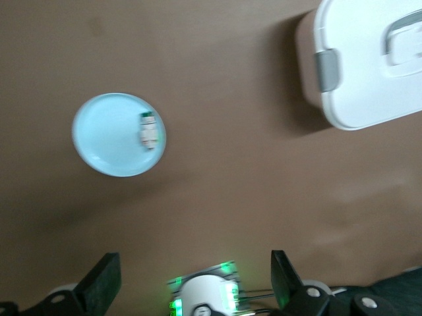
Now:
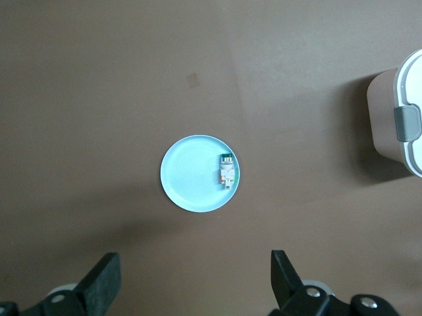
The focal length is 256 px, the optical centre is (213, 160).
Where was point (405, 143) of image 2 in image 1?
[323, 94]
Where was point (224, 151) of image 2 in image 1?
[144, 110]
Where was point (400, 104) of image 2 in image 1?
[319, 49]
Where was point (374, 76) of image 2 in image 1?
[304, 14]
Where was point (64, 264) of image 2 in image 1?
out of view
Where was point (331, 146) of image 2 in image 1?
[261, 97]
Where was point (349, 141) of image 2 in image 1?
[279, 91]
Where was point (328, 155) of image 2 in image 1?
[258, 106]
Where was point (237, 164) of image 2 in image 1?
[161, 123]
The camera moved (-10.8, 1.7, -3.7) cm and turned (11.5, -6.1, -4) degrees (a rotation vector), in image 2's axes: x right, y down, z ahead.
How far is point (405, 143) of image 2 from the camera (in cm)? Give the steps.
Same point in image 1: (323, 94)
Lens distortion: small
Without the rotation = (323, 94) rotated by (-11.5, 6.1, 4) degrees = (356, 154)
Parallax in x = 356 - 405 = -49 px
Pixels from centre = 356 - 213 = 143 px
Depth = (focal length · move right - pixels from centre · move ahead) / parallax = (256 · (-10.8) - 143 · (-3.7)) / (-49) = (-2764.8 - (-529.1)) / (-49) = -2235.7 / (-49) = 45.6 cm
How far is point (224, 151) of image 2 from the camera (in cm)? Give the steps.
Same point in image 1: (144, 110)
Lens distortion: small
Without the rotation = (144, 110) rotated by (-11.5, 6.1, 4) degrees = (175, 159)
Parallax in x = 175 - 224 = -49 px
Pixels from centre = 175 - 213 = -38 px
Depth = (focal length · move right - pixels from centre · move ahead) / parallax = (256 · (-10.8) - (-38) · (-3.7)) / (-49) = (-2764.8 - 140.6) / (-49) = -2905.4 / (-49) = 59.3 cm
